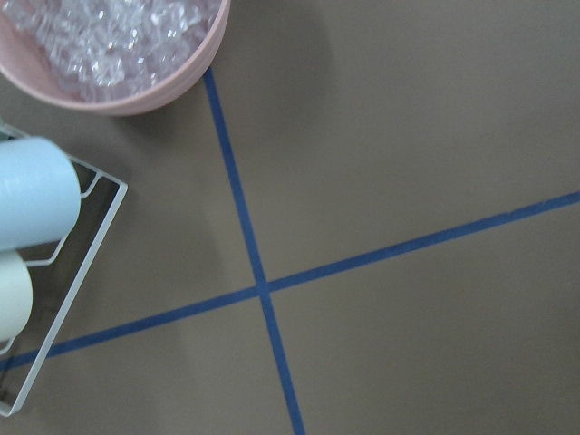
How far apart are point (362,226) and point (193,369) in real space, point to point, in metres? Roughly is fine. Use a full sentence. Measured in 3D, the distance from point (362,226) to point (193,369) is 0.20 metres.
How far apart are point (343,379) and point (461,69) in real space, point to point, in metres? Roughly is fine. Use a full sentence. Measured in 3D, the distance from point (343,379) to point (461,69) is 0.30 metres.
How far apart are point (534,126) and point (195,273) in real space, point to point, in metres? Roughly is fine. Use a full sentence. Measured in 3D, the distance from point (534,126) to point (195,273) is 0.34 metres.
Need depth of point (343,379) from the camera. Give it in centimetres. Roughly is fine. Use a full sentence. From the viewpoint of this photo, point (343,379) is 37 centimetres away.
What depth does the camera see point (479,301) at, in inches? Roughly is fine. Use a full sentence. Point (479,301) sits 15 inches from the camera.
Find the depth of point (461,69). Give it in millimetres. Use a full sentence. Measured from the camera, point (461,69) is 388 millimetres away.
